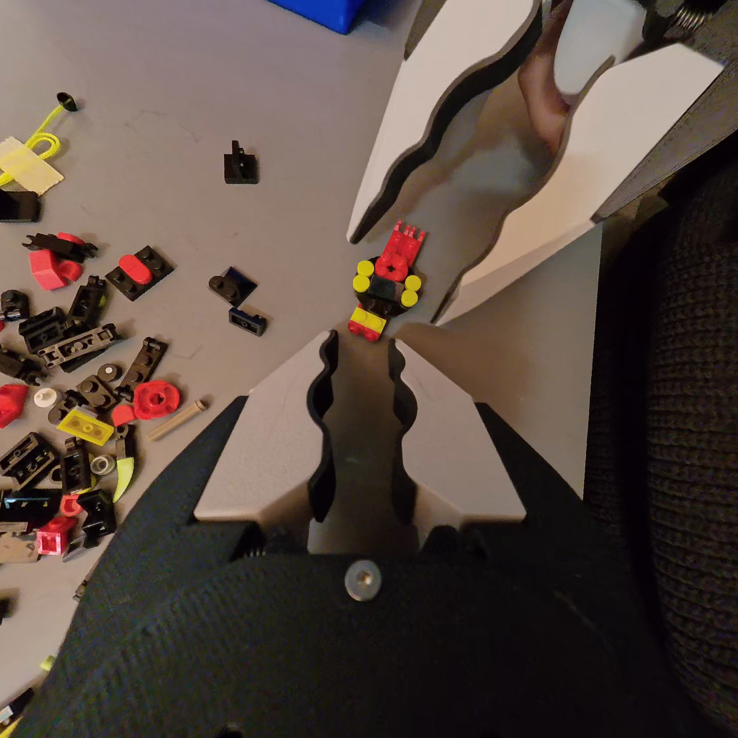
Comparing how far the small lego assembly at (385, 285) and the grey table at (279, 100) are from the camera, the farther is the grey table.
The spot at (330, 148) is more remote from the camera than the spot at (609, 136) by 3.4 inches.
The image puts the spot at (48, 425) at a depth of 5.1 inches.
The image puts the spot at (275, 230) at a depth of 6.4 inches.
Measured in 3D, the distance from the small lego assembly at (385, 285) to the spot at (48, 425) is 6.1 inches.
